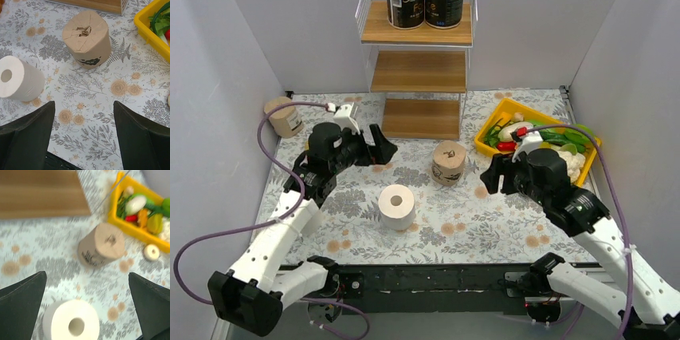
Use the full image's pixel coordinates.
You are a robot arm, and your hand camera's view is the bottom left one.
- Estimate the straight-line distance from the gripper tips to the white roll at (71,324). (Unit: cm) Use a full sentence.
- From the fingertips, the distance to the white roll at (71,324) comes to 19.4 centimetres.
